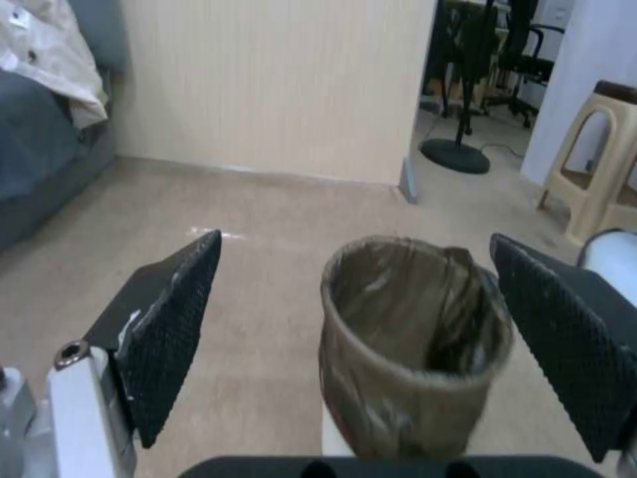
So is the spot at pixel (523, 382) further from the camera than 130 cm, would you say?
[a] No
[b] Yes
a
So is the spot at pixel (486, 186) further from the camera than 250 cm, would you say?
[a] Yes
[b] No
b
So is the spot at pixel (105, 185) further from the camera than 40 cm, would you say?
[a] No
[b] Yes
b
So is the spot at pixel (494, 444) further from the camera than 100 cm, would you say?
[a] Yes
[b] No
b
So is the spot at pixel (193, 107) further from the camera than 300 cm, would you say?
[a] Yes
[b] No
b
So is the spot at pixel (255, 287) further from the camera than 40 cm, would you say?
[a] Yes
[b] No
a
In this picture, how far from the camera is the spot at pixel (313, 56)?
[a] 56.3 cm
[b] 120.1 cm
b
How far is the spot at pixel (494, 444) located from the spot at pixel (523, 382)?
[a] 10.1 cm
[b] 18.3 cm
b
